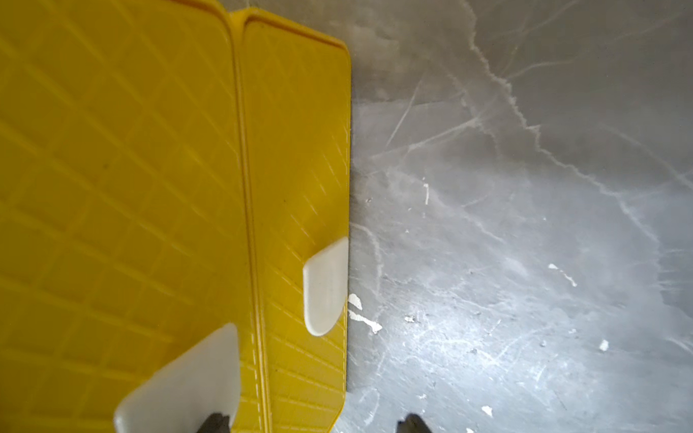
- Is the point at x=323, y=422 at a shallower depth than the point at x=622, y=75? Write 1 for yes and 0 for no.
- 0
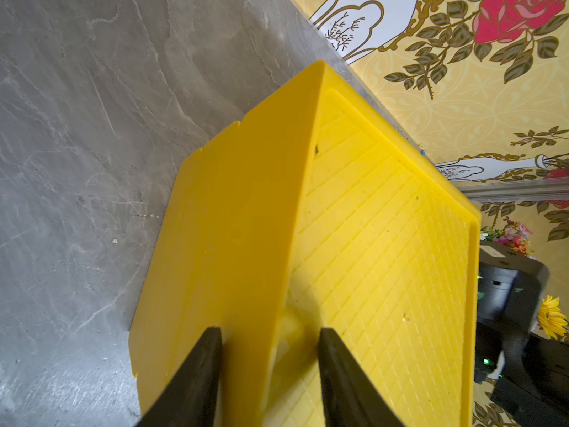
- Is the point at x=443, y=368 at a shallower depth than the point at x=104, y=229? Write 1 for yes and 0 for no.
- 1
